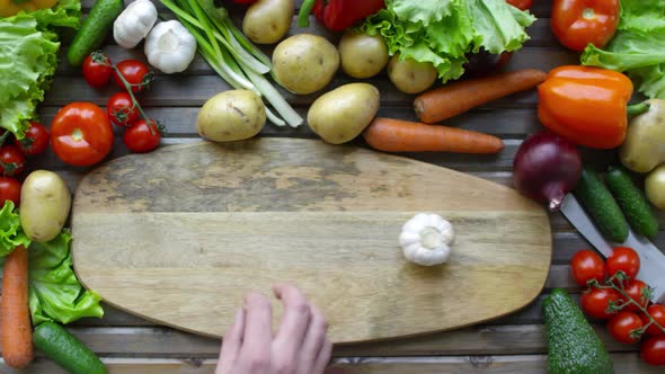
required jaw opening for the potato @ (x=344, y=112):
51 millimetres
estimated width of the red onion @ (x=547, y=168):
68 millimetres
the cucumber @ (x=601, y=206) z distance from camera:
944 millimetres
the cucumber @ (x=601, y=206) - width:
29 millimetres
physical length of the potato @ (x=344, y=112):
76 millimetres
the orange bell pepper @ (x=586, y=105) grip opening:
79 millimetres
